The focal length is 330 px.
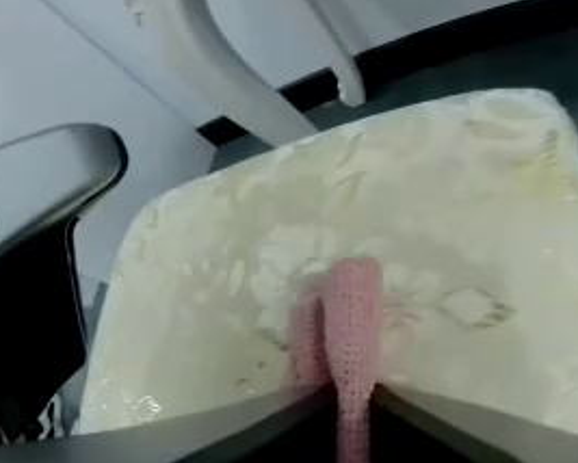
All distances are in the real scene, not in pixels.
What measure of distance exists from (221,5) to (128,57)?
347 mm

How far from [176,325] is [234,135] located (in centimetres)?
100.3

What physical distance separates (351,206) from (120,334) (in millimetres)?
185

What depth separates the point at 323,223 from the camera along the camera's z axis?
0.482 feet

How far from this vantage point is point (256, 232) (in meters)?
0.171

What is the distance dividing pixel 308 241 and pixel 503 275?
0.083 meters

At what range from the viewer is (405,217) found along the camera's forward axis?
12.3cm

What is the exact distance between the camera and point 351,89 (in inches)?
30.00

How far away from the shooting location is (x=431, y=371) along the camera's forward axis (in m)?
0.094

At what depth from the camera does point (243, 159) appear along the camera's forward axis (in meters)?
1.038

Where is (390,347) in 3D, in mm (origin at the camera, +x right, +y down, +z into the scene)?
(34, 41, 106)

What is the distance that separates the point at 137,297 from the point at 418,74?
0.799m

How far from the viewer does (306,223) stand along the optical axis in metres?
0.153

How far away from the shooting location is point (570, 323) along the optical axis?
0.075 meters

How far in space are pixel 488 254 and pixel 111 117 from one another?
102.2 centimetres

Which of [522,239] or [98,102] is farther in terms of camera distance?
[98,102]

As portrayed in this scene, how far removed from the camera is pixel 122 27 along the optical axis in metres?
0.784

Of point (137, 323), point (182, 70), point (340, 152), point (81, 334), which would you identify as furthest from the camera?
point (182, 70)

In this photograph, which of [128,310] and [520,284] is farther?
[128,310]

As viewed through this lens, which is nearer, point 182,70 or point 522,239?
point 522,239

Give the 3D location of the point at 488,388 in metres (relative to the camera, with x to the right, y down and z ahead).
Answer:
(0.059, 0.049, 0.082)

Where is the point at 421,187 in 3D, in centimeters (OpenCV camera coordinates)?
(5.4, -1.9, 12.5)

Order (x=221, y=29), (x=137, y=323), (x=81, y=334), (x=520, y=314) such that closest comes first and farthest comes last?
(x=520, y=314)
(x=81, y=334)
(x=137, y=323)
(x=221, y=29)
